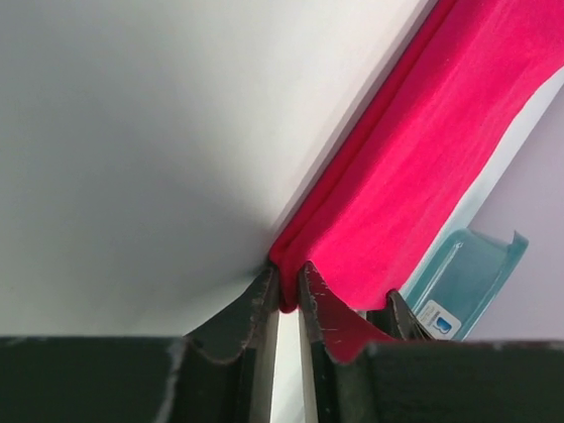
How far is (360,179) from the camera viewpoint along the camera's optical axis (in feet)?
0.50

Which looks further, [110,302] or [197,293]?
[197,293]

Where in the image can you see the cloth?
[447, 149]

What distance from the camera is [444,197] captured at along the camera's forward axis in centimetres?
28.8

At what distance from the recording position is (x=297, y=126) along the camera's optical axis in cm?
11.7

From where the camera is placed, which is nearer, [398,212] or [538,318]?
[398,212]

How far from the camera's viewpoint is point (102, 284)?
91mm

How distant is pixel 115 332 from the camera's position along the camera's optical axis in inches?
4.07

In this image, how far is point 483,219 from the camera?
702 millimetres

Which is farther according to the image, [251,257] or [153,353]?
[251,257]

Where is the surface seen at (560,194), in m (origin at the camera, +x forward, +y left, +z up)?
(0.655, -0.472, 0.029)

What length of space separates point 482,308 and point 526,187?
0.33 meters

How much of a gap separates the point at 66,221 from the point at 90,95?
0.082ft

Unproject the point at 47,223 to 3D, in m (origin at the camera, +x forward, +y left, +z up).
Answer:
(0.073, 0.043, -0.002)

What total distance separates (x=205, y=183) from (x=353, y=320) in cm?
4.9

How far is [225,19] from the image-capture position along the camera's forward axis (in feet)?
0.25

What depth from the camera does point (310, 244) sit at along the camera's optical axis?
0.15 metres

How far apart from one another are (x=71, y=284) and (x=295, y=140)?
72 mm
